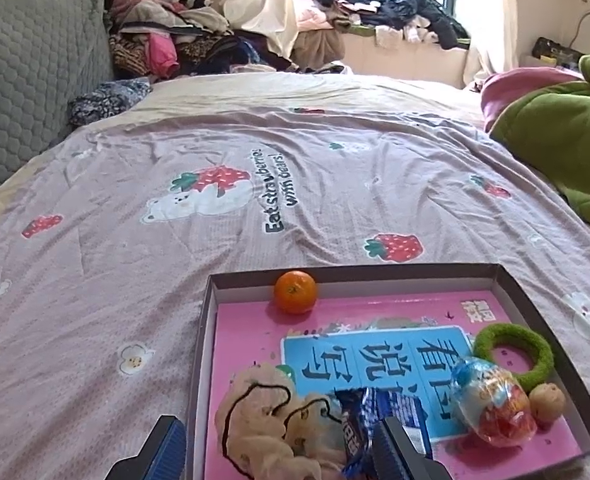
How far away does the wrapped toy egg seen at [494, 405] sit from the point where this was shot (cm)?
Its depth is about 21.1 centimeters.
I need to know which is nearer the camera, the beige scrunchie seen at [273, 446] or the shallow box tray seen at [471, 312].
The beige scrunchie is nearer the lens.
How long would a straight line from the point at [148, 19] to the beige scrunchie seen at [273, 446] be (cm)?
It's about 192.7 centimeters.
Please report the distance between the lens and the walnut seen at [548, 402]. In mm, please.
It's 227 millimeters away.
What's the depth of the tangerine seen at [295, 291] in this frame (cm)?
33.2 centimeters or so.
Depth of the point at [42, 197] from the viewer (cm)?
The point at [42, 197] sits about 56.2 centimeters away.
